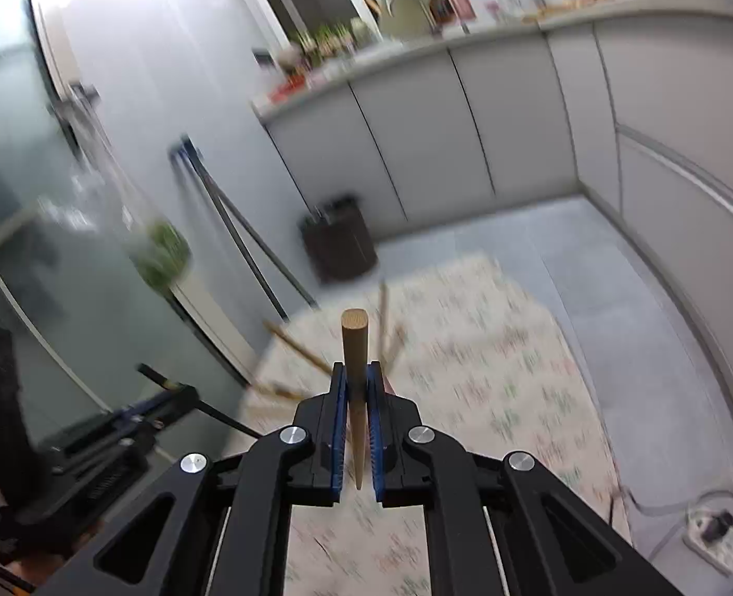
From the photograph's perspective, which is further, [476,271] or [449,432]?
[476,271]

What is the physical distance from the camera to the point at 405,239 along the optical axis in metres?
1.446

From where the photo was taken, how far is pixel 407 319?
0.609m

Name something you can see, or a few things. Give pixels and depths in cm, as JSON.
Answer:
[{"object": "floral-clothed table", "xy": [493, 367], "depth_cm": 45.5}, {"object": "round wooden chopstick", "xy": [355, 367], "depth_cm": 10.8}]

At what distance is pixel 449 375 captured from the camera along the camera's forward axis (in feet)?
1.571

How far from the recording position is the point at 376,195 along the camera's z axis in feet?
4.363

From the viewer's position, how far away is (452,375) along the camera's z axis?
0.477 metres

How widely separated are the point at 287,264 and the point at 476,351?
2.788 feet

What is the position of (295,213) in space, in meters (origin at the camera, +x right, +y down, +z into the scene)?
(-0.297, -0.355, 1.299)

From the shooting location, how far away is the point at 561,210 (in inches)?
44.45

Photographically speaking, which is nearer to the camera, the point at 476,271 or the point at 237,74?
the point at 476,271

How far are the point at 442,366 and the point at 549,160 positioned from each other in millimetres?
1100

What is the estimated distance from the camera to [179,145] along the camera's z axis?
2.143ft

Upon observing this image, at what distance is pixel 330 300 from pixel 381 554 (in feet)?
3.497

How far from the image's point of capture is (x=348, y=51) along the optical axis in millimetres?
1353

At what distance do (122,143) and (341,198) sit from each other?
90.1 centimetres

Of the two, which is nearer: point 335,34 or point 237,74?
point 237,74

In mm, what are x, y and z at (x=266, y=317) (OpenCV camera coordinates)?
(-317, 63, 986)
